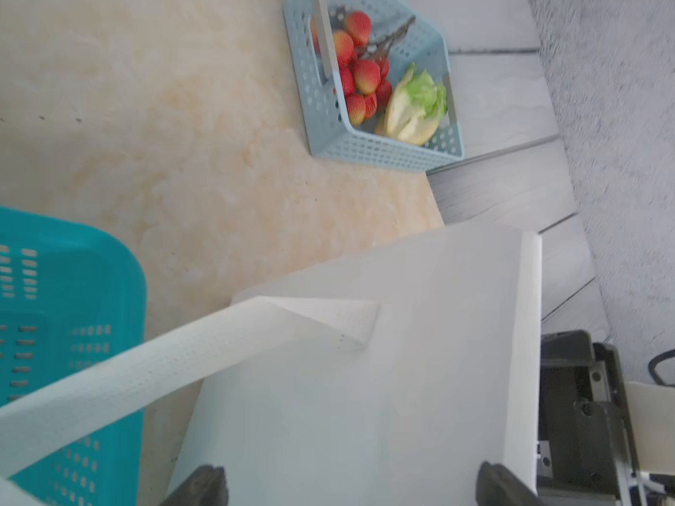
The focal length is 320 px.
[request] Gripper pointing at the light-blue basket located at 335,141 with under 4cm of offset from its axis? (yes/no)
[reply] no
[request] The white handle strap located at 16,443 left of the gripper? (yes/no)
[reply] yes
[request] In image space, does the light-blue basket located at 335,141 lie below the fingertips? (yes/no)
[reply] no
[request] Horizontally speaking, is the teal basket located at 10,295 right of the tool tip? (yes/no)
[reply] no
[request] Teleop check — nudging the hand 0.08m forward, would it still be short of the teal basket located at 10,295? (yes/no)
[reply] yes
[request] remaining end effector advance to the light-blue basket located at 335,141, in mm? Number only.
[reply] 352
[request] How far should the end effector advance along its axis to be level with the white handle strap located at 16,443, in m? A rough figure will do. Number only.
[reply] 0.02
